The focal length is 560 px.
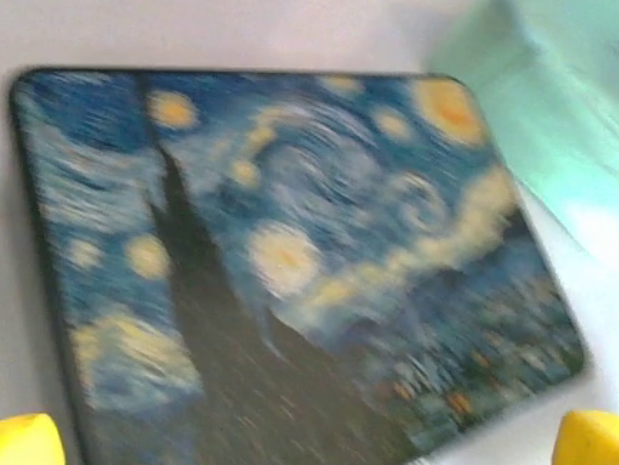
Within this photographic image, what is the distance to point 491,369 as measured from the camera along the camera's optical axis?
0.250 meters

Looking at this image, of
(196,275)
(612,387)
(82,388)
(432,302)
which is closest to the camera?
(82,388)

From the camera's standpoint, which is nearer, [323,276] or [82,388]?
[82,388]

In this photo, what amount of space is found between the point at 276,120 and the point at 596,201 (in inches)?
11.95

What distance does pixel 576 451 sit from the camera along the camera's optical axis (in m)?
0.088

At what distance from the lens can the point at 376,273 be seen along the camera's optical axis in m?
0.239

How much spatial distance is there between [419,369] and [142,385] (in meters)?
0.113

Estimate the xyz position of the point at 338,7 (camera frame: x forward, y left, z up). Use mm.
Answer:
(434, -22, 174)

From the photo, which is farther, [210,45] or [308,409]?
[210,45]

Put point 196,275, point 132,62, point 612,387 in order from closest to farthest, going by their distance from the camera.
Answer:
1. point 196,275
2. point 132,62
3. point 612,387

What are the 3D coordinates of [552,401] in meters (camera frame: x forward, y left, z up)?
(0.383, -0.165, -0.115)

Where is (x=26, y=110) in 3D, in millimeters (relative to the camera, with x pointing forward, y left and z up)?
(191, 98, 42)

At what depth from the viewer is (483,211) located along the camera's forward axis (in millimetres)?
289

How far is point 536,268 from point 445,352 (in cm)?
8.4

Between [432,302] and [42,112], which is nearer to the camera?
[42,112]

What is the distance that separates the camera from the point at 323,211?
238 mm

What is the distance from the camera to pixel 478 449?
0.338 metres

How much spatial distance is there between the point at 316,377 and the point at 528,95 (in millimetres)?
297

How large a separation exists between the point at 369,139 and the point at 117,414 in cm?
16.4

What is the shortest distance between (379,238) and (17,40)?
218mm

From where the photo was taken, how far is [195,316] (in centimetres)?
19.3

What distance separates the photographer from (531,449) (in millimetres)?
358

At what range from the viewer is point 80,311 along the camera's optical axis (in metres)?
0.175
